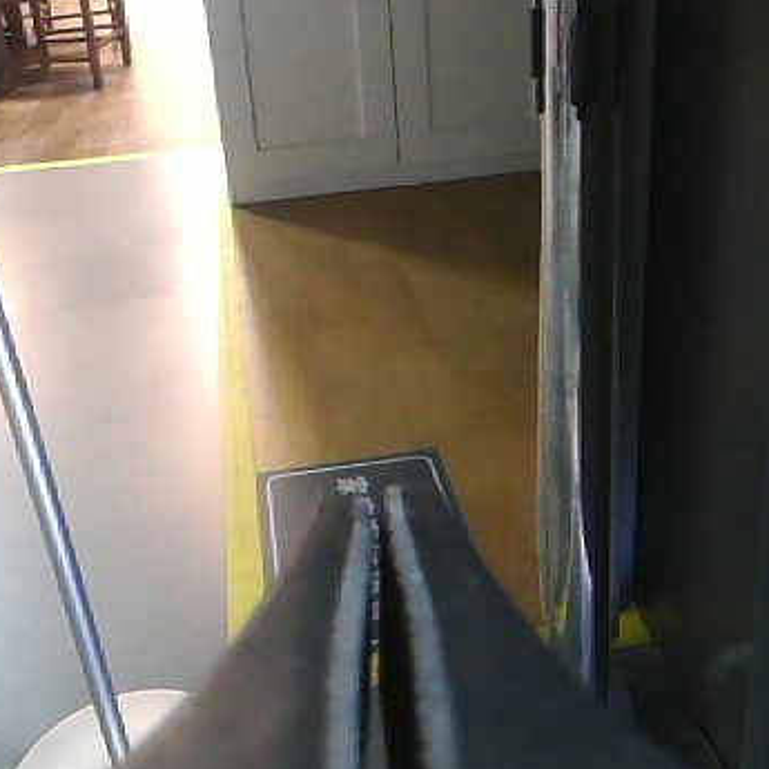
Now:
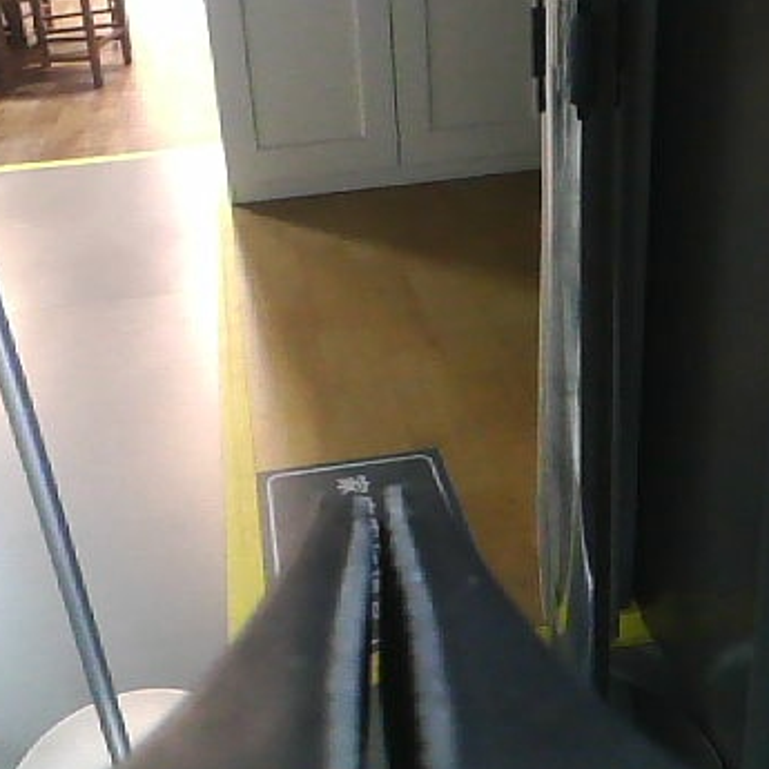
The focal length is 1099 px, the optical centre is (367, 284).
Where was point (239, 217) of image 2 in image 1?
[239, 218]
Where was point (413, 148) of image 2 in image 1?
[412, 148]
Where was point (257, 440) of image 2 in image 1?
[257, 440]
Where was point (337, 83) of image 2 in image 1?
[337, 84]
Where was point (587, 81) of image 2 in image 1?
[586, 82]
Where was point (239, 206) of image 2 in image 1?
[239, 206]
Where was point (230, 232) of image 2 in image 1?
[230, 233]
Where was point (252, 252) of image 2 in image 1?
[252, 253]
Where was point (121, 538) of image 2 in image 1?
[121, 538]
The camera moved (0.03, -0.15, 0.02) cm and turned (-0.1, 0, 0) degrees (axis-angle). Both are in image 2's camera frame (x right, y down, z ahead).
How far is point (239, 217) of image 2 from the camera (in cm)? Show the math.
Same point in image 1: (239, 218)
Lens distortion: small
With the camera's turn undone = (239, 218) rotated by (0.1, 0, 0) degrees = (239, 216)
Parallax in y = 216 - 217 = -1 px, too small to triangulate
Depth ≈ 285.5 cm
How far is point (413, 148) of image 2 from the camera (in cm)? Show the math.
Same point in image 1: (412, 148)
Lens distortion: small
With the camera's turn undone = (412, 148) rotated by (0.1, 0, 0) degrees = (412, 146)
Parallax in y = 146 - 148 = -2 px, too small to triangulate
Depth ≈ 298.7 cm
